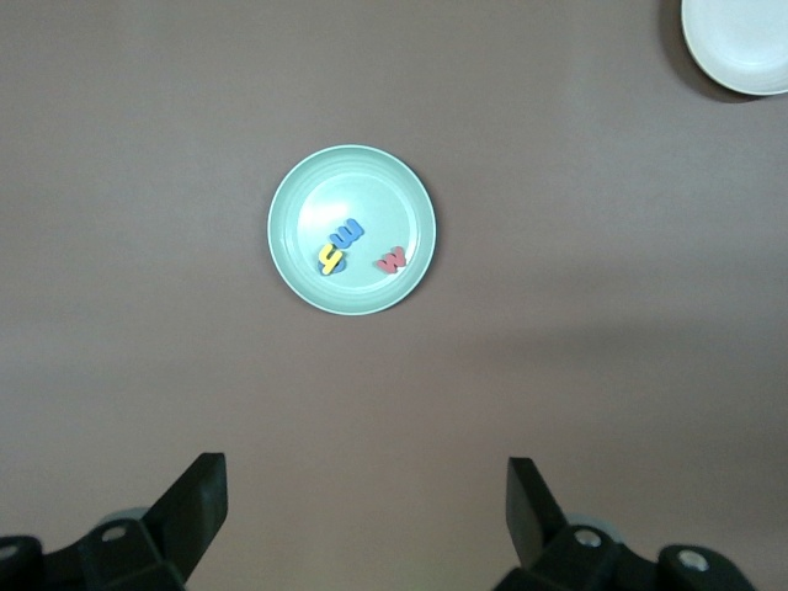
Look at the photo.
Query: the pale mint-green round plate at column 342, row 184 broader than 10 cm
Result: yes
